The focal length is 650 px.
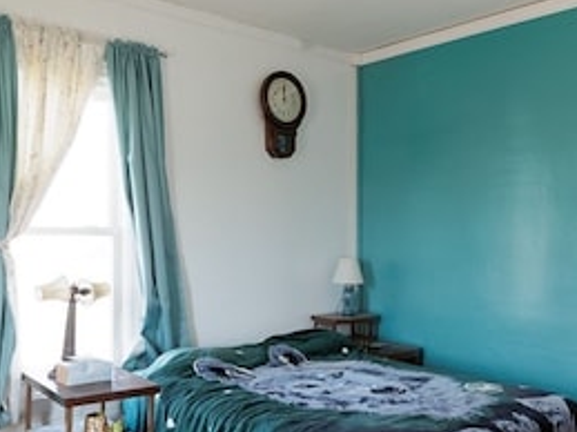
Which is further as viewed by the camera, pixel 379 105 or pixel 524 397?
pixel 379 105

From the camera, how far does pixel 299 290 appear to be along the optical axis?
484 centimetres

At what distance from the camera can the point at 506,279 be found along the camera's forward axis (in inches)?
164

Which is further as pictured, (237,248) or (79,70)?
(237,248)

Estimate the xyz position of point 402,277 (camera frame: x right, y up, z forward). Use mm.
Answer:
(852, -462, 4831)

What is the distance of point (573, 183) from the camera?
12.7ft

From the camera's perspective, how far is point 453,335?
4.44 m

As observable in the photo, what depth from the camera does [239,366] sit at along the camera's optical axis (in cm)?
371

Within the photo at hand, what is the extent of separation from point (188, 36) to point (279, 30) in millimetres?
717

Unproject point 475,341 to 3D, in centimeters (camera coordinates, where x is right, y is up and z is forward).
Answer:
(126, -85, 431)

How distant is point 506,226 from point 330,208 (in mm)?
1410

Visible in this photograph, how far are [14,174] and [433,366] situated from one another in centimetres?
299

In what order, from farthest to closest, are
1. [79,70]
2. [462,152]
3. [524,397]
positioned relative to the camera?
[462,152] > [79,70] > [524,397]

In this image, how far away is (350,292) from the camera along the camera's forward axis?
16.5ft

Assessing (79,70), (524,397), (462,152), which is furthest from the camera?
(462,152)

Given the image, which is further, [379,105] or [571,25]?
[379,105]

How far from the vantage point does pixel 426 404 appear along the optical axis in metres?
3.05

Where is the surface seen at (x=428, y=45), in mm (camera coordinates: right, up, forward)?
(1013, 1219, 4699)

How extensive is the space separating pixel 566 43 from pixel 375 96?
1568 millimetres

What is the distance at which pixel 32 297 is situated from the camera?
358cm

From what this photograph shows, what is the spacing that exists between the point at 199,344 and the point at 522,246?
217 cm

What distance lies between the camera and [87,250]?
3.83 meters

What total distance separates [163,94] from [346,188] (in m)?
1.73
